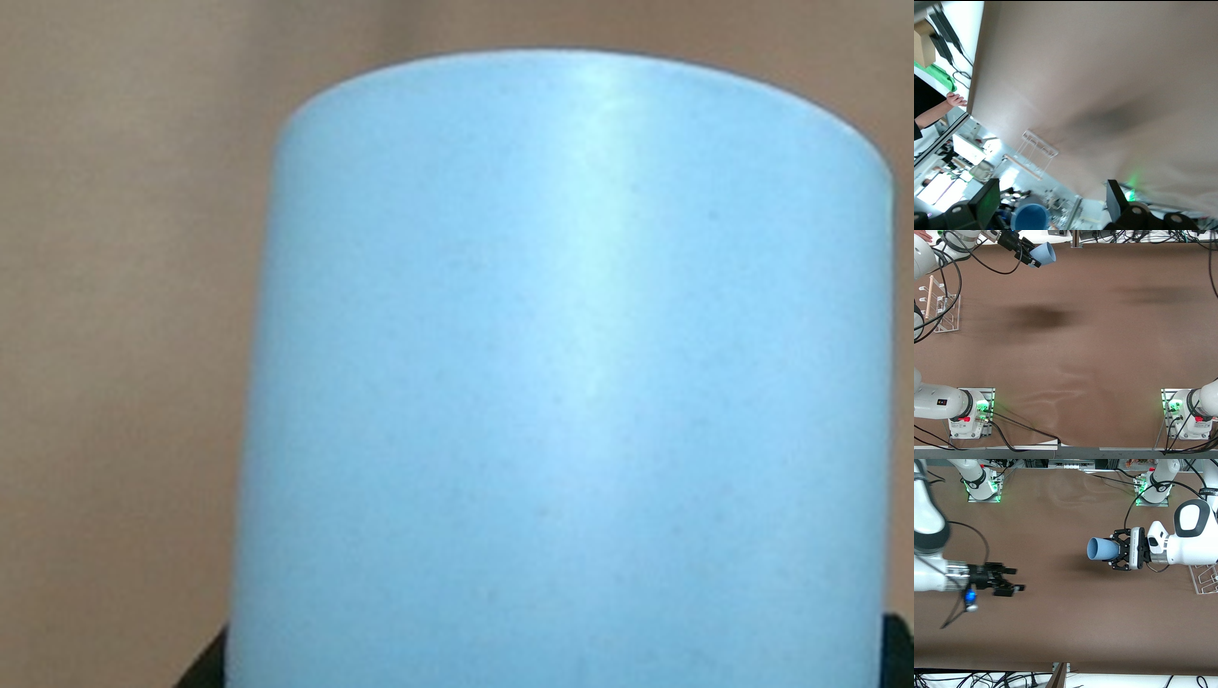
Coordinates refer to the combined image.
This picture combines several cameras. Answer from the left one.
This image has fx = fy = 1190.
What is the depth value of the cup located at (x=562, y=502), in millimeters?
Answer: 112
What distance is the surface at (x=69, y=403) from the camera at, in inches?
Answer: 22
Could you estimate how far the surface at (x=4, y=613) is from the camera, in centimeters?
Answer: 51
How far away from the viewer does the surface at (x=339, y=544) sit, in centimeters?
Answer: 12
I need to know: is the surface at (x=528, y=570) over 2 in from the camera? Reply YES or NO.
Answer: YES
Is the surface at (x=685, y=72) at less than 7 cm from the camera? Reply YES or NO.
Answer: NO
